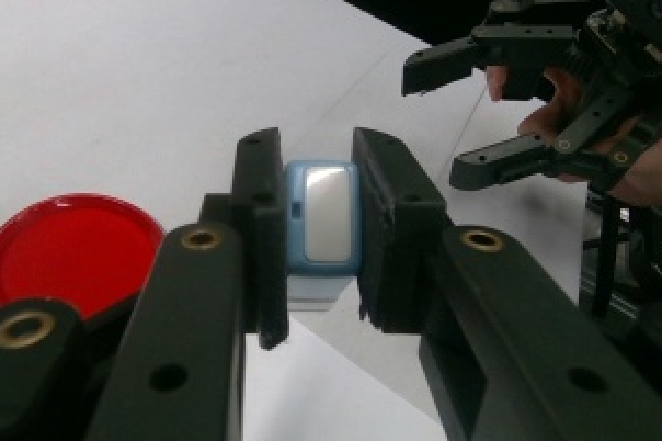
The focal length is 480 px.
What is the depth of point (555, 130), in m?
0.278
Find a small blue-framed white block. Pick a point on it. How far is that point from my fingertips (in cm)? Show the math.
Where the fingertips would meet: at (303, 194), depth ≈ 10.8 cm
Small blue-framed white block: at (323, 181), depth ≈ 10.2 cm
Forward = object depth − fingertip depth = 10.2 − 10.8 = -0.6 cm
Right of the fingertips ≈ 0.4 cm
Down from the fingertips ≈ -0.3 cm
Distance = √(forward² + right² + down²) = √((-0.6)² + 0.4² + (-0.3)²) = 0.8 cm
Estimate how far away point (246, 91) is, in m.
0.339
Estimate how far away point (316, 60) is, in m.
0.392
